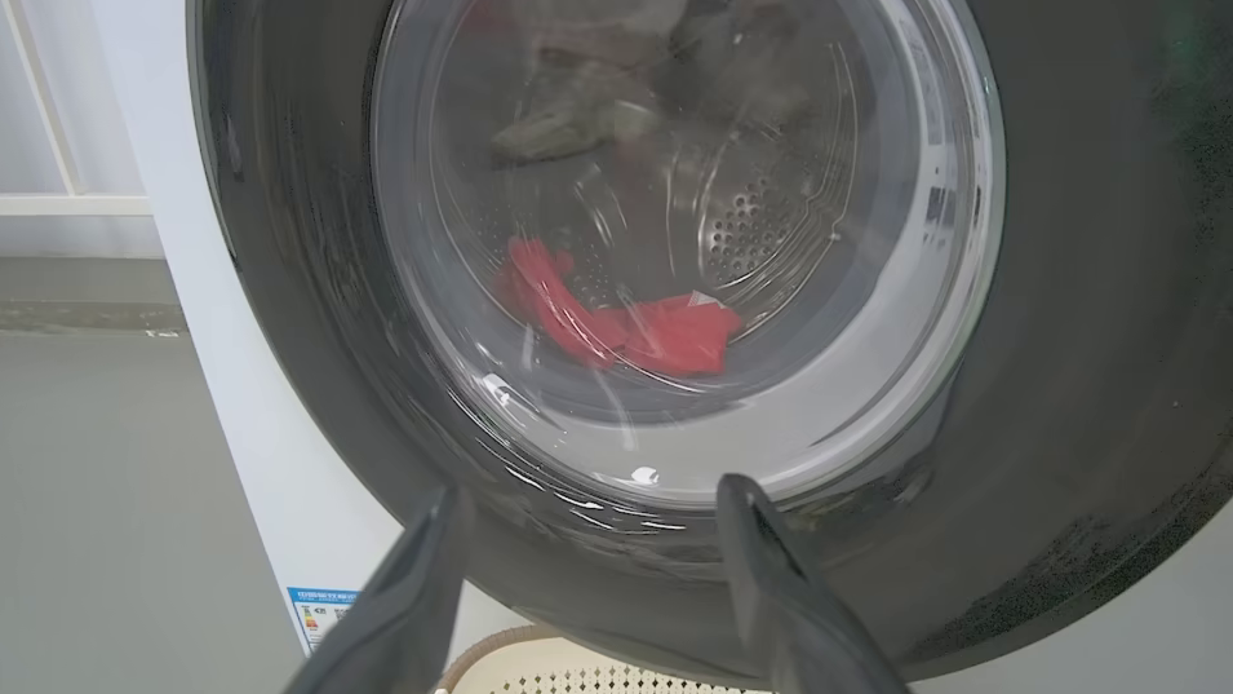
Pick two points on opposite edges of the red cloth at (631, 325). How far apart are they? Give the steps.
Real size ≈ 17.2 cm
Edges: (500, 281), (722, 356)
Size in the image = sqrt((722 - 500)^2 + (356 - 281)^2) = 234 px
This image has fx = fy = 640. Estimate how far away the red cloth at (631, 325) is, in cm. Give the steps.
Depth = focal length * real size / size in the image = 640 * 17.2 / 234 = 47.0 cm
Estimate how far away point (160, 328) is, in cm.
115.8
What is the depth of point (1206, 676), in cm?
61.8
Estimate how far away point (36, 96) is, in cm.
101.4
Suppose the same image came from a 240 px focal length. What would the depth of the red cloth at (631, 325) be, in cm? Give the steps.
Depth = focal length * real size / size in the image = 240 * 17.2 / 234 = 17.6 cm
